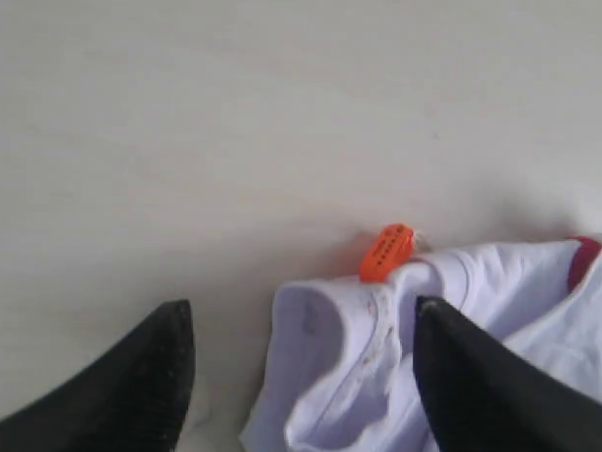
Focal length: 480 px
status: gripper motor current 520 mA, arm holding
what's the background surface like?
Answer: It's a plain, pale greyish-beige surface, slightly out of focus.
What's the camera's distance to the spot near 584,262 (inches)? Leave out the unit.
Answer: 11.3
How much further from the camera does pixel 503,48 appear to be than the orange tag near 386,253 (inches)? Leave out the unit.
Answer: 4.8
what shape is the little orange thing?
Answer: Roughly a rounded rectangle
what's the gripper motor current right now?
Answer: The gripper motor current is 520 mA.
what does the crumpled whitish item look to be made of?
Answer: Soft fabric
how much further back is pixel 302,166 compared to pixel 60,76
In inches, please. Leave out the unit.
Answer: 1.9
